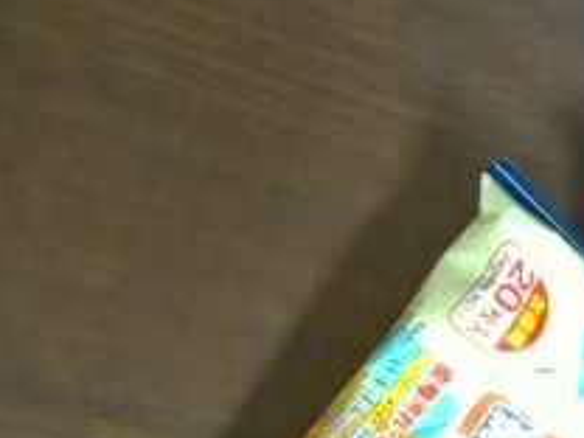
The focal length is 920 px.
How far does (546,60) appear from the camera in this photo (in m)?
0.393

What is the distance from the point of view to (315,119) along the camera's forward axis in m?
0.381

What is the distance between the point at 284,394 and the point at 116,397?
6.9 cm

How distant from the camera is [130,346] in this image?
0.368m

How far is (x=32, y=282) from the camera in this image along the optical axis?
364 mm

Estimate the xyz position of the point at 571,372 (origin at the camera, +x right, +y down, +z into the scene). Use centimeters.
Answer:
(10.5, 5.8, 34.2)

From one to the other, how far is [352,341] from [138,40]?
0.151 meters

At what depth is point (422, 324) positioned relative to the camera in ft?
1.131

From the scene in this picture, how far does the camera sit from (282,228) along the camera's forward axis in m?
0.377

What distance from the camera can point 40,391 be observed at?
1.189 feet

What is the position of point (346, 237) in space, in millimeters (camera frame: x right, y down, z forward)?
(22, 8, 380)

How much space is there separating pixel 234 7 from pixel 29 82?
0.088 metres

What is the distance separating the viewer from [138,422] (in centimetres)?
36.6

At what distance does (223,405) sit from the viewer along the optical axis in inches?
14.60

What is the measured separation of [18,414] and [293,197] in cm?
14.2

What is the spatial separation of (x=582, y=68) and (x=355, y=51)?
9.8cm

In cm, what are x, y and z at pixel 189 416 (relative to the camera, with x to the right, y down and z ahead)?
(-4.2, 8.2, 36.9)
